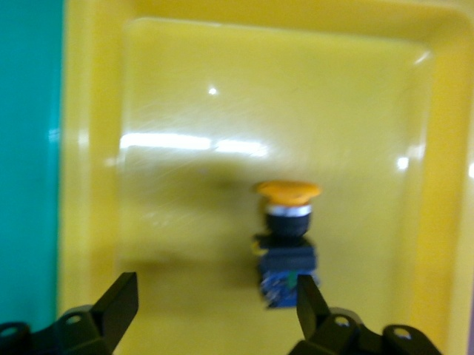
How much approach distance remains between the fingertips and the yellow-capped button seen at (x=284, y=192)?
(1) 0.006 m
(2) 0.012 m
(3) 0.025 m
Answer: (3)
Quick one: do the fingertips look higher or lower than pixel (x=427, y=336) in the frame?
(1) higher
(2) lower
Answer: (1)
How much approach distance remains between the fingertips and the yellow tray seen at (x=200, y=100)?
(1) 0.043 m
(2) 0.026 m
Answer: (1)
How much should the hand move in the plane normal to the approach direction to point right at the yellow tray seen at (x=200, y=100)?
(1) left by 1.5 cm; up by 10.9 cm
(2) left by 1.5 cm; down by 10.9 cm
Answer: (1)
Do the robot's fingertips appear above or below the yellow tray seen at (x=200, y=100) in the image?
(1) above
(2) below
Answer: (2)
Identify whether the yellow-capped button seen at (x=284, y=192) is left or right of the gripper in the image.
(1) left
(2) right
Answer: (2)
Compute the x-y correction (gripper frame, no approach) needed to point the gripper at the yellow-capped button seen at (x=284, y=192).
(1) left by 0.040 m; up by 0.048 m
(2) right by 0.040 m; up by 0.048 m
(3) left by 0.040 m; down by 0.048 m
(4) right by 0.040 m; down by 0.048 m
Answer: (2)
